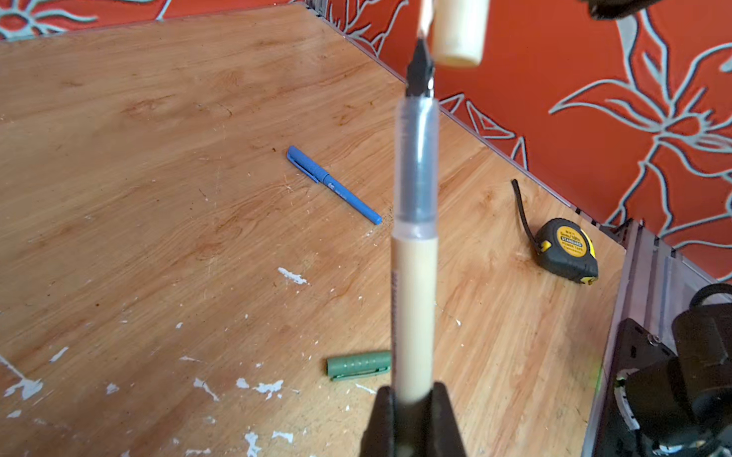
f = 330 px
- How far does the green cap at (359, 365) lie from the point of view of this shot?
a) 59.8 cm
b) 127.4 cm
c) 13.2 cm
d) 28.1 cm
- d
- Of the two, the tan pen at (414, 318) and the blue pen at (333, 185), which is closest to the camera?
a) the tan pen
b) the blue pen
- a
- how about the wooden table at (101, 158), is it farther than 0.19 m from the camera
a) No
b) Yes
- b
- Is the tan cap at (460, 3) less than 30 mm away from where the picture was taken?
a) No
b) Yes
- a
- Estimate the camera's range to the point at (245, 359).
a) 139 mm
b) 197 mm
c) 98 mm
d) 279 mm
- d
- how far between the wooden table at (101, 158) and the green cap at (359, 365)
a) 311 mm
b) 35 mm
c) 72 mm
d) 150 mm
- a
